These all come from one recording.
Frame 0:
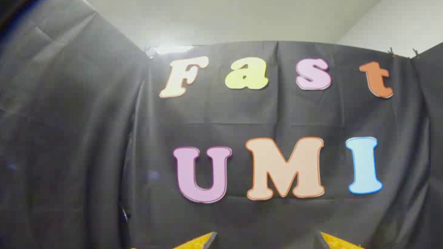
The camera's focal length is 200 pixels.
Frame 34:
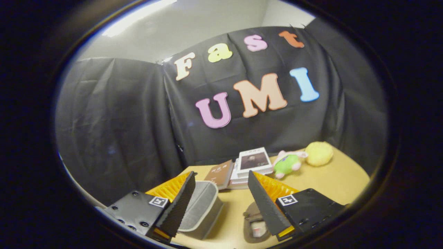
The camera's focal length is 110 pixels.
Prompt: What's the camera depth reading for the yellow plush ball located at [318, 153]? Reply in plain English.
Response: From the lens, the yellow plush ball located at [318, 153] is about 42.6 cm away.

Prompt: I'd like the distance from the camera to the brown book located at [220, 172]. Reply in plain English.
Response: In camera coordinates, the brown book located at [220, 172] has a depth of 58.9 cm.

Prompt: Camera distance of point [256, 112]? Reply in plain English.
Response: Judging by eye, point [256, 112] is 82.7 cm from the camera.

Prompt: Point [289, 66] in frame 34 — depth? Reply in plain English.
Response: In camera coordinates, point [289, 66] in frame 34 has a depth of 66.3 cm.

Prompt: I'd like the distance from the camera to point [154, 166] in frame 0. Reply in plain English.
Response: In camera coordinates, point [154, 166] in frame 0 has a depth of 99.8 cm.

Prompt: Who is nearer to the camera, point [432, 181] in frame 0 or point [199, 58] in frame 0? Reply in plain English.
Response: The nearer to the camera, of point [432, 181] in frame 0 and point [199, 58] in frame 0, is point [432, 181] in frame 0.

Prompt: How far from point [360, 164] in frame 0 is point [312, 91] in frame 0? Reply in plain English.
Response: The estimated distance from point [360, 164] in frame 0 to point [312, 91] in frame 0 is 48.6 cm.

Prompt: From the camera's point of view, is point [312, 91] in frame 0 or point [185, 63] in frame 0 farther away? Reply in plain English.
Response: Of the two, point [185, 63] in frame 0 and point [312, 91] in frame 0, the farther is point [185, 63] in frame 0.

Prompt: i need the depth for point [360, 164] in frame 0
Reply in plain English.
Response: Point [360, 164] in frame 0 appears at a camera distance of 72.3 cm.

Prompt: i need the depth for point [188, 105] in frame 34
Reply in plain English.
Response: Judging by eye, point [188, 105] in frame 34 is 102.0 cm from the camera.

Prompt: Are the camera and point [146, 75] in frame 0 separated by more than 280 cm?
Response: no

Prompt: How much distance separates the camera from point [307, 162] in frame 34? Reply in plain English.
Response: The estimated depth of point [307, 162] in frame 34 from the camera is 49.1 cm.

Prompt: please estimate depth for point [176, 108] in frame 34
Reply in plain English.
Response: Relative to the camera, point [176, 108] in frame 34 sits at a depth of 104.5 cm.

